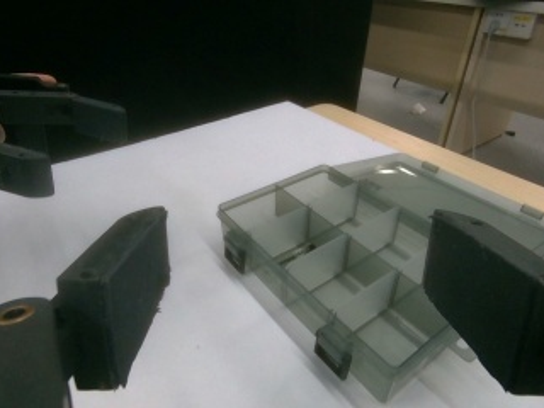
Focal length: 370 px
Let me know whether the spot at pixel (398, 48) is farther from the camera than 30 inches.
Yes.
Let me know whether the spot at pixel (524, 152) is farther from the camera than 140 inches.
No.
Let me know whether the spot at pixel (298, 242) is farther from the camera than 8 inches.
Yes.
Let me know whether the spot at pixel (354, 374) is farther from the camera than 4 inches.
Yes.
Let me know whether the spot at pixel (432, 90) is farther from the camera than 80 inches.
Yes.
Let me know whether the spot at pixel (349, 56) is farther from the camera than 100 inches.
No.
